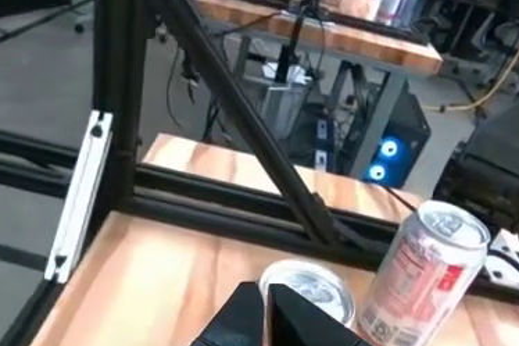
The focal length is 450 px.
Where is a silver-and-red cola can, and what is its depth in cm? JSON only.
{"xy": [435, 259], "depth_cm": 32.4}
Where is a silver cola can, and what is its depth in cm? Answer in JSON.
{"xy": [308, 279], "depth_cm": 25.3}
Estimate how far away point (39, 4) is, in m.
3.226
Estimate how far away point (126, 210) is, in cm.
46.5
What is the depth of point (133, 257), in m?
0.420
